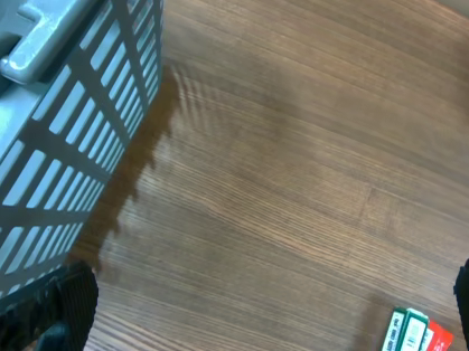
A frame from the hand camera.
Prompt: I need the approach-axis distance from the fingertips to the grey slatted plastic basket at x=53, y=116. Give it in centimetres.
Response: 7.7 centimetres

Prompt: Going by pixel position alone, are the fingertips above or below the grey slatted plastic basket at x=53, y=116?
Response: below

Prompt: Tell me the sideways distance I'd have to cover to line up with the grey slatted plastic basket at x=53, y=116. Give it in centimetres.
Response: 9.7 centimetres left

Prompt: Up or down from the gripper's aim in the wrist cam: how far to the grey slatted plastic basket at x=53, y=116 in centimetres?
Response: 1.6 centimetres up

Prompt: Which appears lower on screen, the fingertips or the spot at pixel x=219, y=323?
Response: the spot at pixel x=219, y=323

